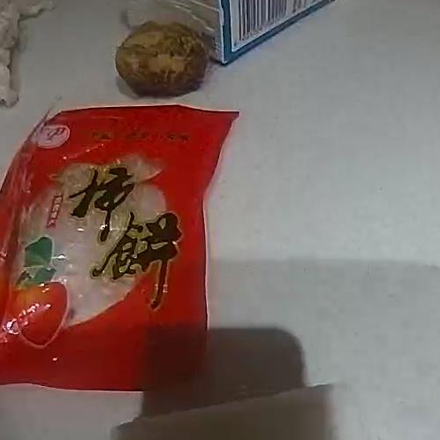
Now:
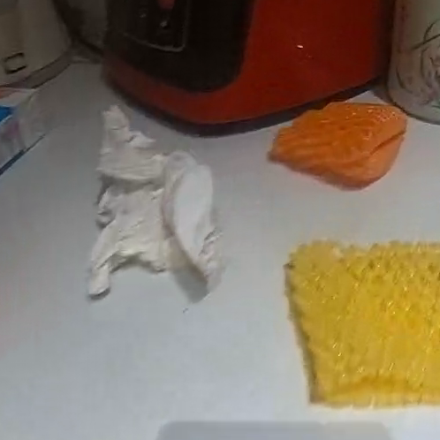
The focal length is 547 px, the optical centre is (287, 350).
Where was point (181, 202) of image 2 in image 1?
out of view
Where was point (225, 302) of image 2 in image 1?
out of view
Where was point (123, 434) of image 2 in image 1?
out of view
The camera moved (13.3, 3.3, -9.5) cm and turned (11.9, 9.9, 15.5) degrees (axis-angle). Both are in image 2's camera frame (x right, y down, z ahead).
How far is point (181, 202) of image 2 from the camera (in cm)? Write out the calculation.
In image 1: out of view, so can't triangulate
Estimated depth ~ 25.3 cm
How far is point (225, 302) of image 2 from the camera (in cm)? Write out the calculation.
In image 1: out of view, so can't triangulate
Estimated depth ~ 26.6 cm
